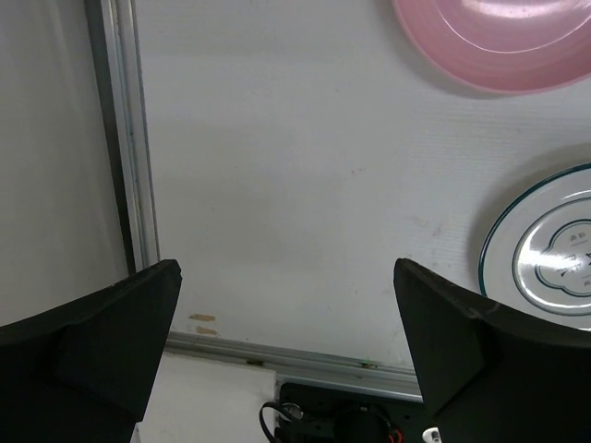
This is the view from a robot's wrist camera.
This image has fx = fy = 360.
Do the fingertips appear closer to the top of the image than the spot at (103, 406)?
yes

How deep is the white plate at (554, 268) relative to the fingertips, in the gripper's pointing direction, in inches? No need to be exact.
4 inches

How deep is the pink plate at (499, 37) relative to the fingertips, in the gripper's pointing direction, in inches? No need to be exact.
8 inches

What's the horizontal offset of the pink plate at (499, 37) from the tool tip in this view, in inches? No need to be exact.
6 inches right

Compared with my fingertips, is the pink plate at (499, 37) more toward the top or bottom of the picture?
top

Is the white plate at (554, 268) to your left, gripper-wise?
no

